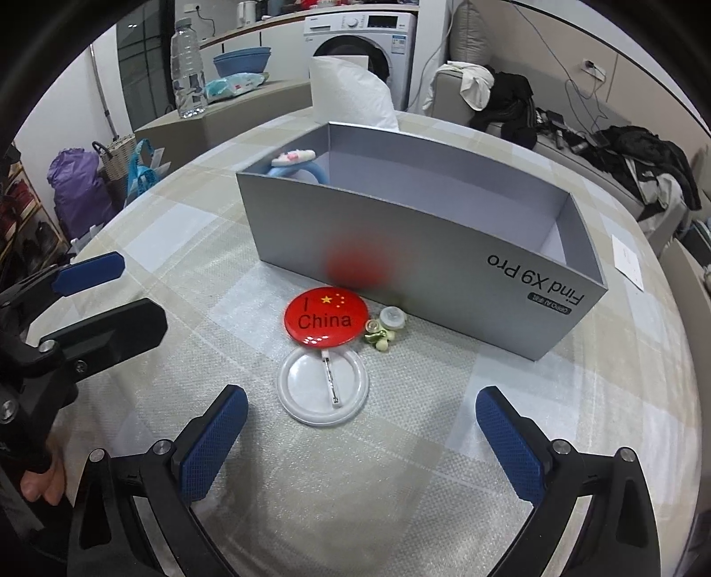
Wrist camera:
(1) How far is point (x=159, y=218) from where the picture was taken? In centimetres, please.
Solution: 19.7
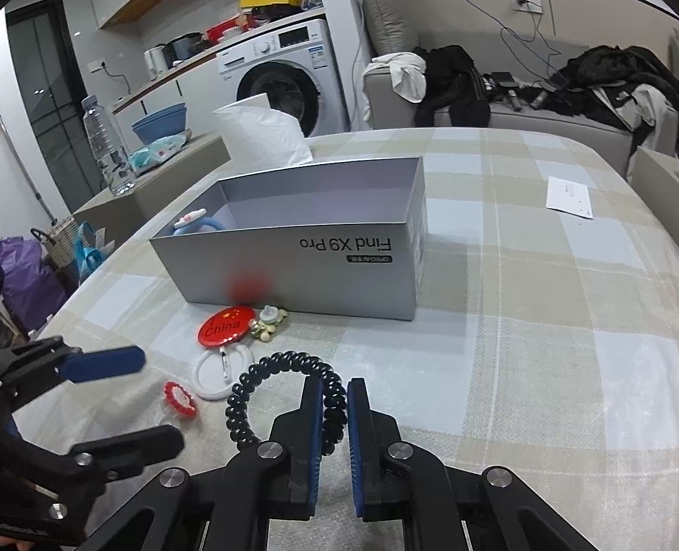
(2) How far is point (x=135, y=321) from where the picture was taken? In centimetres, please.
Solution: 23.4
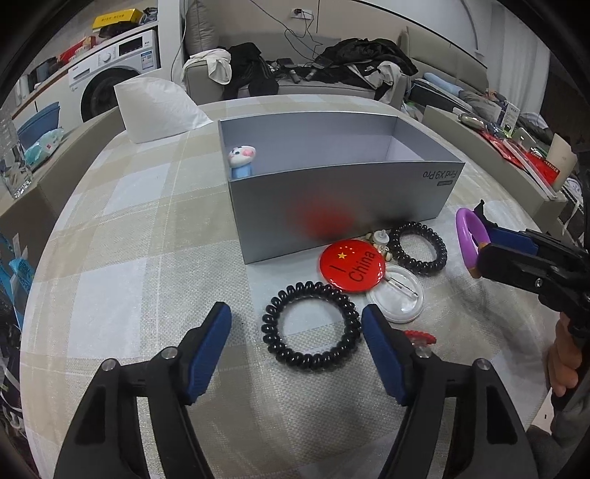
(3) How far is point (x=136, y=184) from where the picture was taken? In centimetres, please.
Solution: 20.0
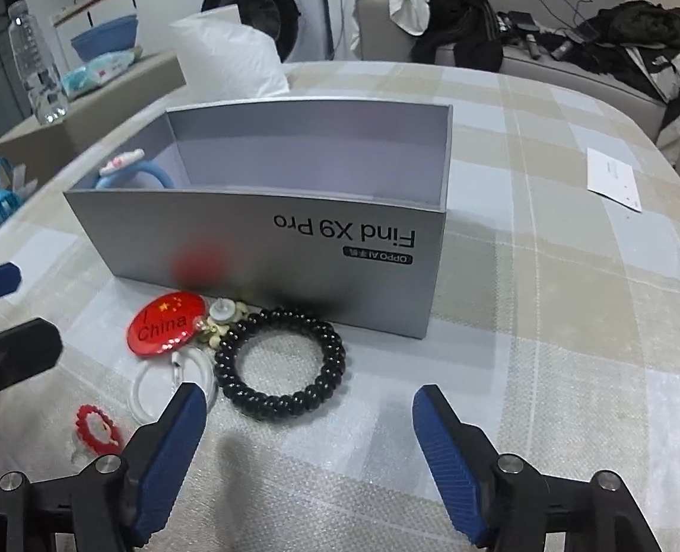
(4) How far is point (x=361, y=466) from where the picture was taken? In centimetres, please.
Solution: 11.2
